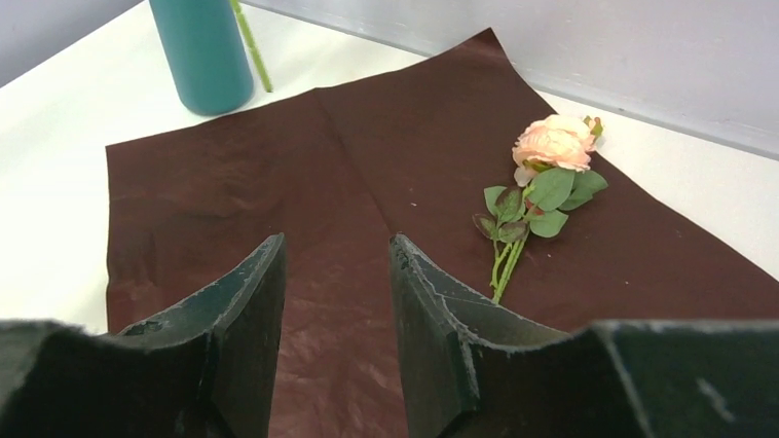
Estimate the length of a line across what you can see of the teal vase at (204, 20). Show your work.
True size: about 8.7 cm
Opposite edges: (159, 35), (232, 12)
Apparent size = sqrt((232 - 159)^2 + (35 - 12)^2) = 77 px
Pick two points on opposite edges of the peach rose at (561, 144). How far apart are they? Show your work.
True size: about 8.2 cm
Opposite edges: (513, 156), (595, 136)
Apparent size = sqrt((595 - 513)^2 + (156 - 136)^2) = 84 px
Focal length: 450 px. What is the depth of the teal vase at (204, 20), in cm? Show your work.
Distance = focal length * true size / apparent size = 450 * 8.7 / 77 = 50.8 cm
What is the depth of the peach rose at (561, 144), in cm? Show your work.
Distance = focal length * true size / apparent size = 450 * 8.2 / 84 = 43.9 cm
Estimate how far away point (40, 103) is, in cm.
61.0
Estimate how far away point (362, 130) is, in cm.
53.9
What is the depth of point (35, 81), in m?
0.64
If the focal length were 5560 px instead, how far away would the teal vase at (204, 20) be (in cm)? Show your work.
Distance = focal length * true size / apparent size = 5560 * 8.7 / 77 = 628.2 cm
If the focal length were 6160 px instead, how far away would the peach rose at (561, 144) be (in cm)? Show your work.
Distance = focal length * true size / apparent size = 6160 * 8.2 / 84 = 601.3 cm
